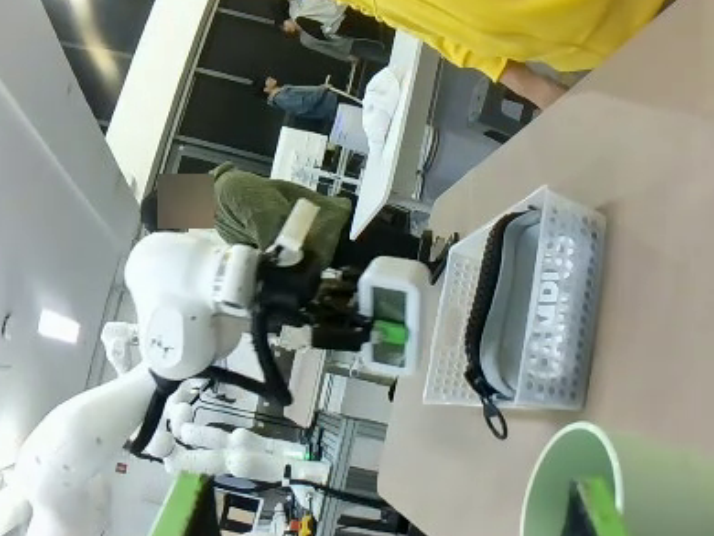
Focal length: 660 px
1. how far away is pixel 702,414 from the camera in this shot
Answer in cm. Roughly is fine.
41
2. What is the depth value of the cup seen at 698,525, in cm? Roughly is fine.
25
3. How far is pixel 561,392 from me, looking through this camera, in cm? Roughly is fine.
56
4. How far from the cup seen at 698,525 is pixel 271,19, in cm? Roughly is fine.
635
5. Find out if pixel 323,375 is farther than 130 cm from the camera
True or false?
True
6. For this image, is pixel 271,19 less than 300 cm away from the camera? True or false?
False
